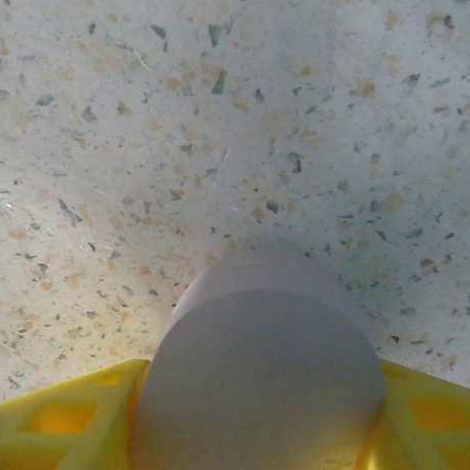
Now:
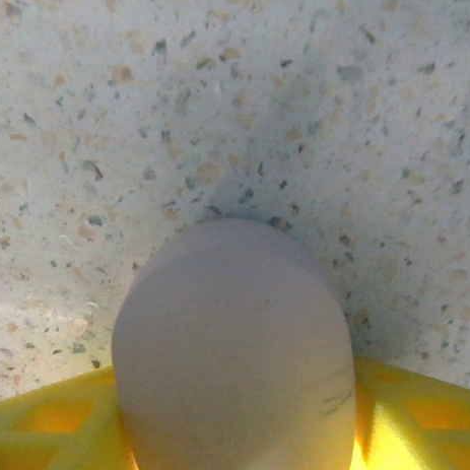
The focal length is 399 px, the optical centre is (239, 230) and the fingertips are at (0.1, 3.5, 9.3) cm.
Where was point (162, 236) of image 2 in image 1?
[326, 240]
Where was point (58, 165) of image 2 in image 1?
[265, 146]
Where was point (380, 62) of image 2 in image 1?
out of view
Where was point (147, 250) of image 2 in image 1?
[306, 246]
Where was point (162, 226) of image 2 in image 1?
[330, 233]
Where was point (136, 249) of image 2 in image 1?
[296, 243]
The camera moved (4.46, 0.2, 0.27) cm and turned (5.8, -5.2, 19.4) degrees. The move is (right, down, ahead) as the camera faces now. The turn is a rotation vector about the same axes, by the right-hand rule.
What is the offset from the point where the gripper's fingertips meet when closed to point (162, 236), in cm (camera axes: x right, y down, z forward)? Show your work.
Match in image 1: (326, 240)
Lens distortion: small
With the camera's turn undone = (326, 240) rotated by (-5.8, 5.2, -19.4) degrees = (370, 244)
Disparity in x = 370 - 162 = 208 px
Pixels from centre = 370 - 239 = 131 px
Depth = (focal length * move right - pixels from centre * move ahead) / disparity = (399 * 4.46 - 131 * 0.27) / 208 = (1779.54 - 35.37) / 208 = 1744.17 / 208 = 8.4 cm
Right of the camera = (x - centre x) * depth / focal length = (162 - 239) * 8.4 / 399 = -1.6 cm
Down from the camera = (y - centre y) * depth / focal length = (236 - 230) * 8.4 / 399 = 0.1 cm
Offset = (right, down, depth) - fingertips = (-1.6, 0.1, 8.4) - (0.1, 3.5, 9.3) = (-1.7, -3.4, -0.9) cm
Would the fingertips close on that exact spot? no
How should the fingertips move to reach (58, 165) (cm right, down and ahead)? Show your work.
Match in image 1: (265, 146)
Lens distortion: small
With the camera's turn undone = (265, 146) rotated by (-5.8, 5.2, -19.4) degrees = (278, 176)
Disparity in x = 278 - 58 = 220 px
Pixels from centre = 278 - 239 = 39 px
Depth = (focal length * move right - pixels from centre * move ahead) / disparity = (399 * 4.46 - 39 * 0.27) / 220 = (1779.54 - 10.53) / 220 = 1769.01 / 220 = 8.0 cm
Right of the camera = (x - centre x) * depth / focal length = (58 - 239) * 8.0 / 399 = -3.6 cm
Down from the camera = (y - centre y) * depth / focal length = (165 - 230) * 8.0 / 399 = -1.3 cm
Offset = (right, down, depth) - fingertips = (-3.6, -1.3, 8.0) - (0.1, 3.5, 9.3) = (-3.7, -4.8, -1.3) cm
Would the fingertips close on that exact spot? no
